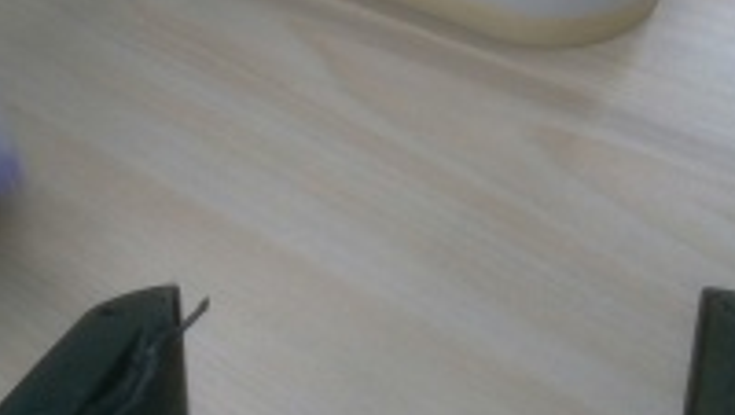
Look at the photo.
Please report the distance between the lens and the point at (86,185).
21.0 centimeters
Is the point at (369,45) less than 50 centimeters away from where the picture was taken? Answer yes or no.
yes
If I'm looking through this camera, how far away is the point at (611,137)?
20.4 centimeters
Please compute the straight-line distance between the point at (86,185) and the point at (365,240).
7.8 centimeters
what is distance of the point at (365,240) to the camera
18.9 centimeters
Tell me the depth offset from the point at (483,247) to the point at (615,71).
3.7 centimeters
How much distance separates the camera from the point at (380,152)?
20.9 centimeters
